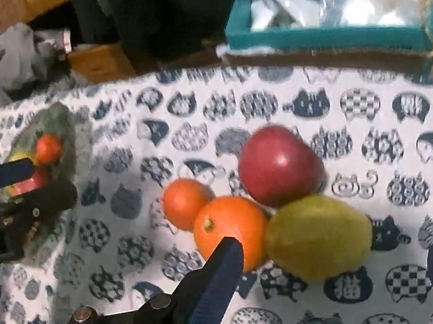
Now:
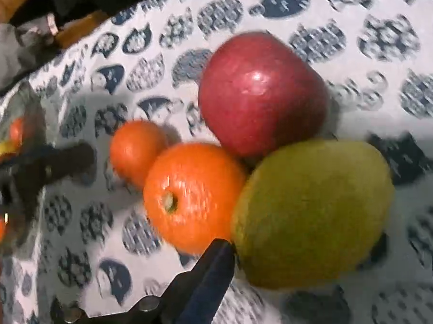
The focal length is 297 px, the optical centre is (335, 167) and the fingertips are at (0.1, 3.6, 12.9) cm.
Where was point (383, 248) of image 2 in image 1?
[370, 290]
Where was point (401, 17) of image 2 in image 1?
[393, 131]
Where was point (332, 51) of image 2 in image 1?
[342, 152]
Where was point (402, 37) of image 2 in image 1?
[392, 147]
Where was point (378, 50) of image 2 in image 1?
[374, 155]
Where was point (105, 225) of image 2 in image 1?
[145, 254]
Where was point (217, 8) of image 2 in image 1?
[257, 98]
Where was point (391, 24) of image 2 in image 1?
[386, 136]
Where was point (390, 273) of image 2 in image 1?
[373, 305]
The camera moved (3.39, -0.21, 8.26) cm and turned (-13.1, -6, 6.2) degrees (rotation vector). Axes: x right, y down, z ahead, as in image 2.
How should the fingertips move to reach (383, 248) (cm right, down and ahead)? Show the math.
Match in image 1: (370, 290)
Lens distortion: too large to triangulate
Depth ~ 15.7 cm
Right of the camera ~ 2.7 cm
Down from the camera ~ 4.4 cm
Offset = (right, down, depth) - fingertips = (2.7, 4.4, 15.7) - (0.1, 3.6, 12.9) = (2.6, 0.8, 2.8) cm
Would the fingertips close on that exact spot? no
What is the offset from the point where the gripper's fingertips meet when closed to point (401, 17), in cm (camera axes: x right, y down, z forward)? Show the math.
Match in image 1: (393, 131)
Lens distortion: too large to triangulate
Depth ~ 18.6 cm
Right of the camera ~ 4.7 cm
Down from the camera ~ -10.6 cm
Offset = (right, down, depth) - fingertips = (4.7, -10.6, 18.6) - (0.1, 3.6, 12.9) = (4.6, -14.2, 5.7) cm
Would the fingertips close on that exact spot? no
